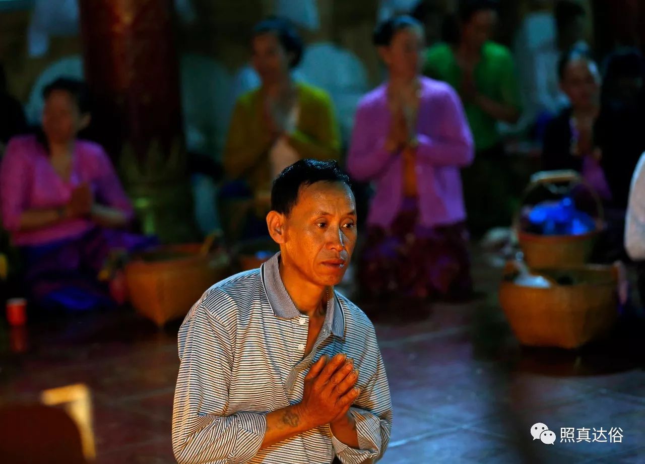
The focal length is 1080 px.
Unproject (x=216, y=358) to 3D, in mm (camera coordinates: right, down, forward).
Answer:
(-254, 303, 2578)

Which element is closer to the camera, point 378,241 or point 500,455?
point 500,455

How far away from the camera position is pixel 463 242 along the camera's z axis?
6398 millimetres

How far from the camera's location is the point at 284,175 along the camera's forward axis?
8.87 ft

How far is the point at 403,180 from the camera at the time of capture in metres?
6.38

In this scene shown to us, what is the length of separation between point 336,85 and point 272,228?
21.0 feet

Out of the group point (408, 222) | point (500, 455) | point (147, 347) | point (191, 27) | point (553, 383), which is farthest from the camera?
point (191, 27)

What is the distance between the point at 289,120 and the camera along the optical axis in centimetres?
682

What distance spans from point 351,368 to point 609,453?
1437mm

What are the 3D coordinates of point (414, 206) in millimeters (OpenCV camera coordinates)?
(553, -154, 6434)

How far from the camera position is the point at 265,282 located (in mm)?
2730

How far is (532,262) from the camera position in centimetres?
602

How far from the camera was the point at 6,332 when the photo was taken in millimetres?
5867

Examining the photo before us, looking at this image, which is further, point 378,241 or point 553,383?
point 378,241

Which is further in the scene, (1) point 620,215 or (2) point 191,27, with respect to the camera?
(2) point 191,27

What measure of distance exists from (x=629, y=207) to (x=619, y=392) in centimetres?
99

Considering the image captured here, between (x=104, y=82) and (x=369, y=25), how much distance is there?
3.01 meters

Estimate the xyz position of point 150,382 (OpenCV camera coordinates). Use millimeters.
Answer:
(-759, 664, 4758)

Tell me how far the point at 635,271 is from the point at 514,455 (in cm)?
306

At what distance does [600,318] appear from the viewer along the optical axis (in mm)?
4859

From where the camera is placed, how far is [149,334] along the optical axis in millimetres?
5652

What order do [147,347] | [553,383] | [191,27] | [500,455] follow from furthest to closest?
[191,27], [147,347], [553,383], [500,455]

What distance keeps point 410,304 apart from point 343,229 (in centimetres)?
343
